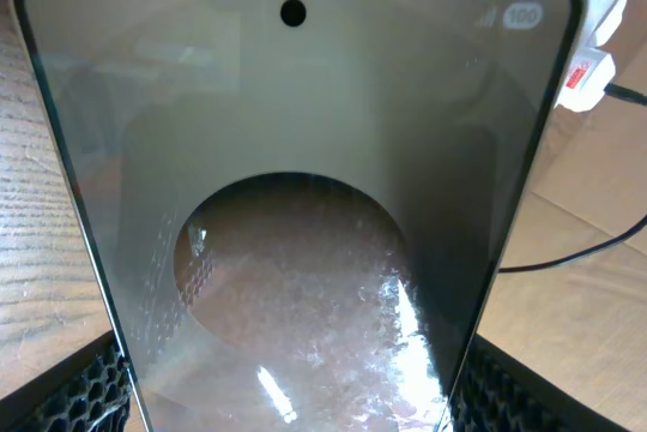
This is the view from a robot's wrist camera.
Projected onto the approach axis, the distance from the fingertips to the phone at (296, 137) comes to 0.5 centimetres.
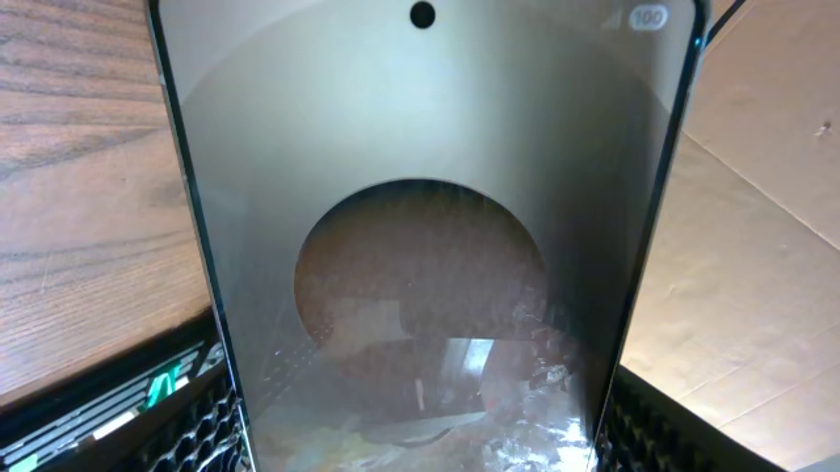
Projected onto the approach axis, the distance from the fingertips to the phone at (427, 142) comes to 0.6 centimetres.
